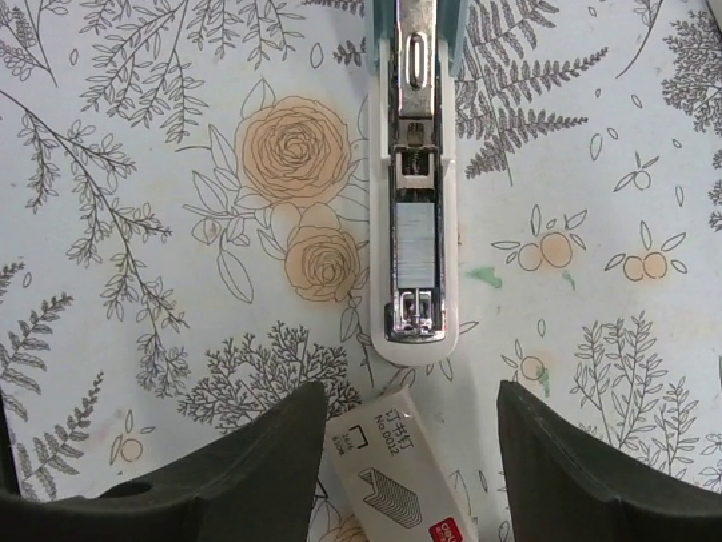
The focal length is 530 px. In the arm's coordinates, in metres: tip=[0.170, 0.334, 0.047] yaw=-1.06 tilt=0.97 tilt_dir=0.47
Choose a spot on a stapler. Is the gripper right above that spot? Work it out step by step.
Stapler: at (417, 36)
Going straight down, the gripper lands at: (408, 392)
Error right in the picture ≈ 0.001 m
Error up in the picture ≈ 0.100 m
Picture right, in the arm's axes = (cos(yaw), sin(yaw)) = (cos(-1.06), sin(-1.06)) = (0.489, -0.872)
Picture up, in the arm's axes = (-sin(yaw), cos(yaw)) = (0.872, 0.489)
Move = error right × picture right + error up × picture up = 0.001 × (0.489, -0.872) + 0.100 × (0.872, 0.489) = (0.088, 0.048) m
New position = tip + move = (0.170, 0.334) + (0.088, 0.048) = (0.258, 0.382) m
Length of the move = √(0.088² + 0.048²) = 0.100 m
Lined up (within 0.02 m)? 0.100 ≥ 0.02, so no
